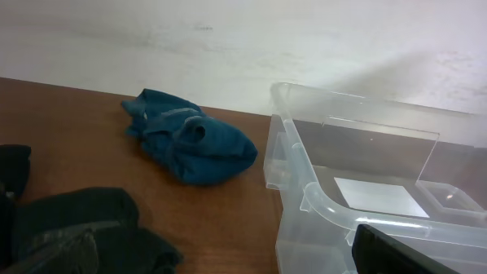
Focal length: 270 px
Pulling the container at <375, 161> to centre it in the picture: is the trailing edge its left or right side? right
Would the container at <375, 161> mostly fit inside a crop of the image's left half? no
